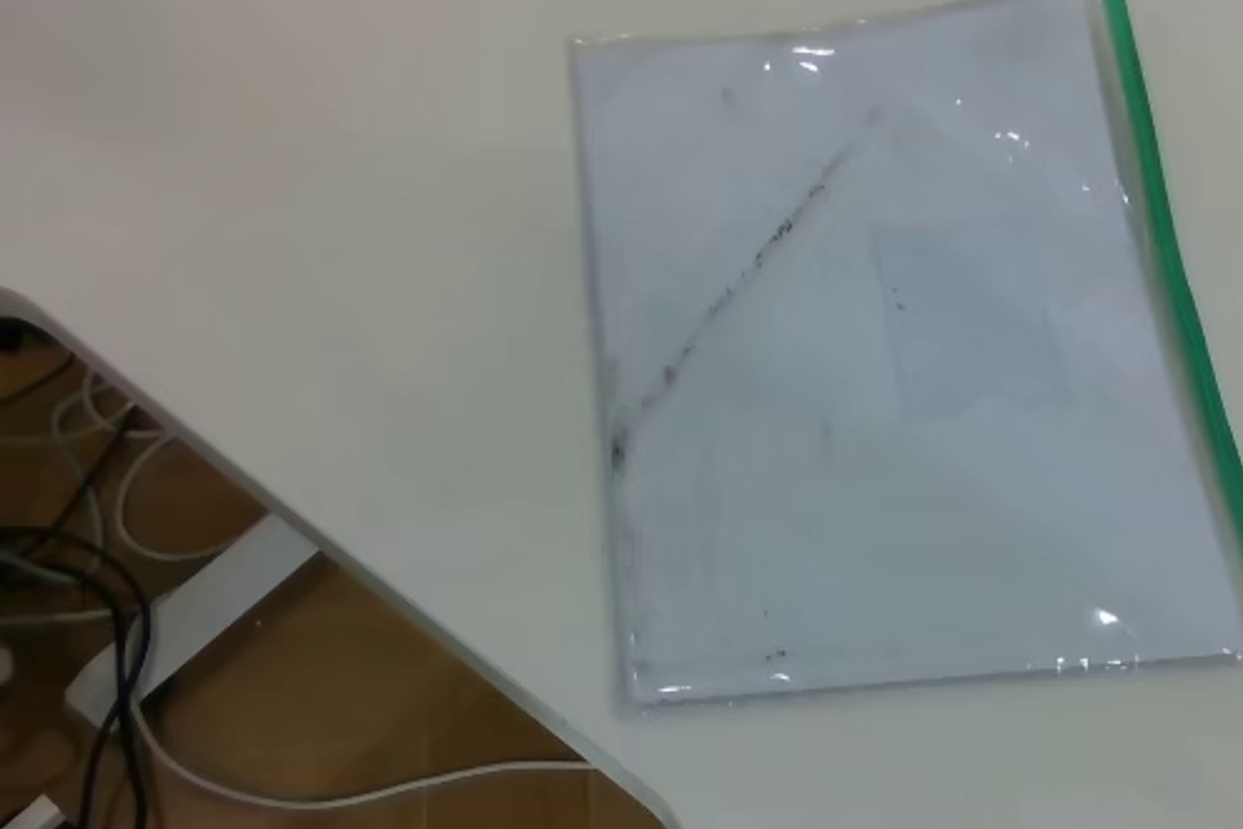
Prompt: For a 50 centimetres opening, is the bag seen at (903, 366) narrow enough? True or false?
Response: True

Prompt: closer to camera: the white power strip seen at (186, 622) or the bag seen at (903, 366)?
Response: In the comparison between the white power strip seen at (186, 622) and the bag seen at (903, 366), the closer to the camera is the bag.

